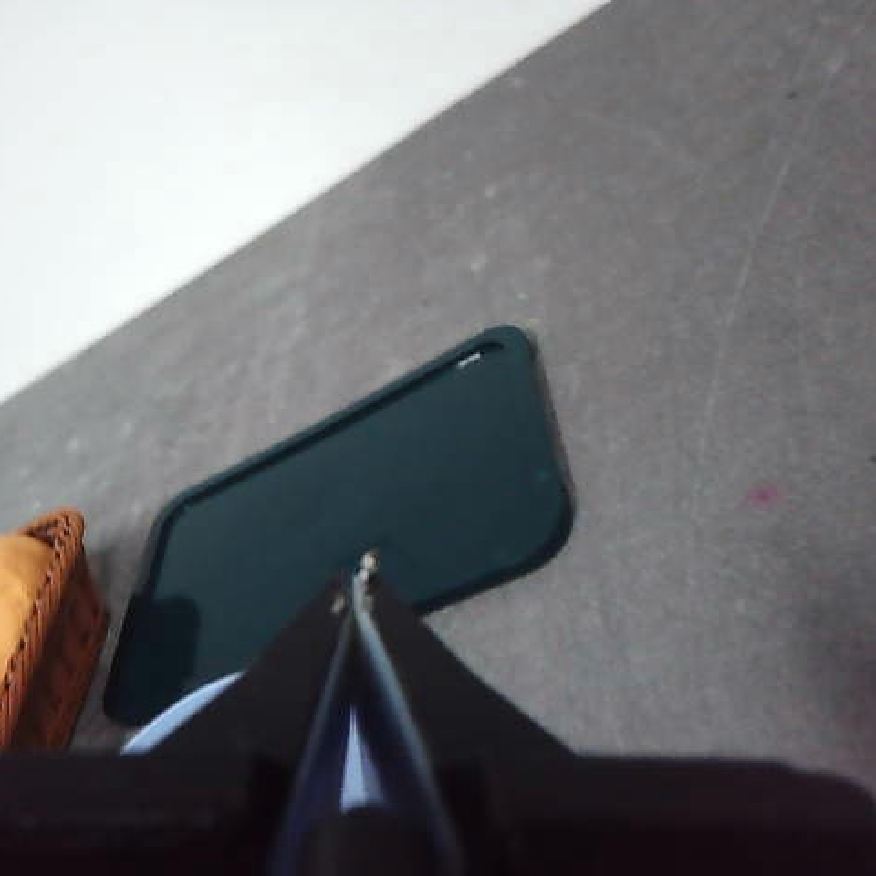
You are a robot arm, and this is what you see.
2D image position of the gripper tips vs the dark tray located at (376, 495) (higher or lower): lower
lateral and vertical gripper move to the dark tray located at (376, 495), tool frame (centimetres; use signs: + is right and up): (+1.1, -10.7)
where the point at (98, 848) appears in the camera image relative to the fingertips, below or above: below
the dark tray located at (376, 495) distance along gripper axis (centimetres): 27.2
